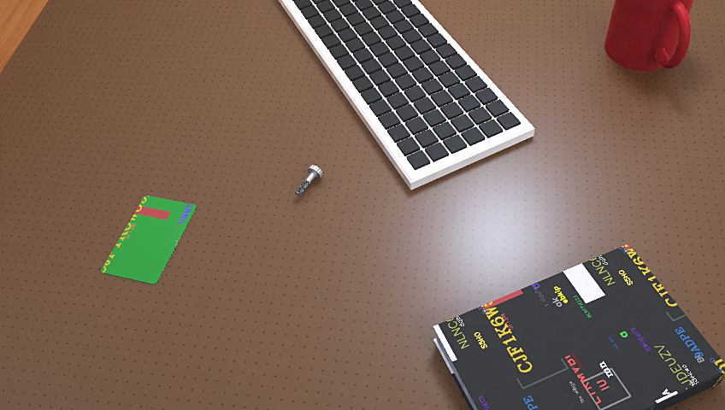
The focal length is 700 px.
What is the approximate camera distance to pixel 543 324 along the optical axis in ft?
1.697

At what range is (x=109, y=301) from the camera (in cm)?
58.7

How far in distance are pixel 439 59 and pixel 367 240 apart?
21.9 cm

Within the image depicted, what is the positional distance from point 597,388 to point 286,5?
52.5cm

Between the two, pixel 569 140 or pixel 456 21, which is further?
pixel 456 21

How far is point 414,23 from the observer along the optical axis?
74.5 cm

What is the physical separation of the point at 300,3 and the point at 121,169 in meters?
0.271

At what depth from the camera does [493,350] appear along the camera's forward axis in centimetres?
50.8

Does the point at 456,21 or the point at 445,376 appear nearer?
the point at 445,376

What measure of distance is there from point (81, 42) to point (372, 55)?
341mm

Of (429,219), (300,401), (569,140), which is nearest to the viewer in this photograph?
(300,401)

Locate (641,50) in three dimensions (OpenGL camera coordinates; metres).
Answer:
(0.270, 0.149, -0.680)

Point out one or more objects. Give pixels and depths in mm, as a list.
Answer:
- mug (649,33): 663 mm
- card (149,239): 622 mm
- bolt (312,175): 639 mm

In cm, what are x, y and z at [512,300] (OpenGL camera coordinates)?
(11.3, -7.2, -53.1)

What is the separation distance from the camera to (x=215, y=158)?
67.5 cm

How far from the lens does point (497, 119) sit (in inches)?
25.72

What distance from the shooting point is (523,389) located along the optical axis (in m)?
0.489

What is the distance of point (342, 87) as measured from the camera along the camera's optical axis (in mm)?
705
